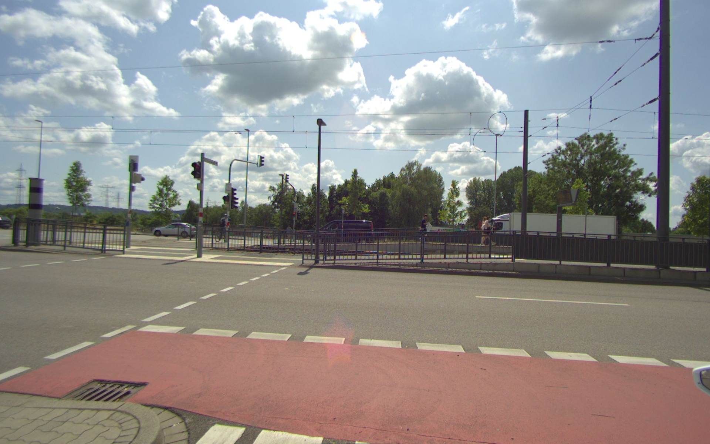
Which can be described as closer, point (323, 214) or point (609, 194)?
point (609, 194)

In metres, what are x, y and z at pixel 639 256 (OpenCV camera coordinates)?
(8.67, 0.94, 11.20)

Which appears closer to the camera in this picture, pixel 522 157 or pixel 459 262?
pixel 459 262

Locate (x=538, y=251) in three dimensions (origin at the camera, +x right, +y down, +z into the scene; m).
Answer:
(5.66, 0.79, 11.41)

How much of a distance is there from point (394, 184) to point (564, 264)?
194 feet

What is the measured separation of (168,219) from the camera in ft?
147

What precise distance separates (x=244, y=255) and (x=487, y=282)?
8.50 m

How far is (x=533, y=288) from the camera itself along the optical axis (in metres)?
8.66

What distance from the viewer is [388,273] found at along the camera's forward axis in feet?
34.3

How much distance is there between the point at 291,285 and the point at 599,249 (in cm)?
955

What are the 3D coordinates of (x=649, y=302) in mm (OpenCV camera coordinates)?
(5938, 1525, 7419)

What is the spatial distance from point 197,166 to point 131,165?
4649 mm

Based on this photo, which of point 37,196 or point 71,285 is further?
point 37,196

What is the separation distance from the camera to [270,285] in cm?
789

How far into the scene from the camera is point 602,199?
5327 cm

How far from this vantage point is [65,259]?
10.4 metres

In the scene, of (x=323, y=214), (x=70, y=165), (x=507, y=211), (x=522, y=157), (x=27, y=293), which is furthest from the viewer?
(x=323, y=214)

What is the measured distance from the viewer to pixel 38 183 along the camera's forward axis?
13.9m

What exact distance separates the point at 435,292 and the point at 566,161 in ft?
188

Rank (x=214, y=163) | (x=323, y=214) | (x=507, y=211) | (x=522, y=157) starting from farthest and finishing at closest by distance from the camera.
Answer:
(x=323, y=214), (x=507, y=211), (x=522, y=157), (x=214, y=163)

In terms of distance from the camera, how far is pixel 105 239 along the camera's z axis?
12.5 metres

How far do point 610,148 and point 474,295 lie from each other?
57565 mm

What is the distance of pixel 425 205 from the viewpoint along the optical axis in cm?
6529
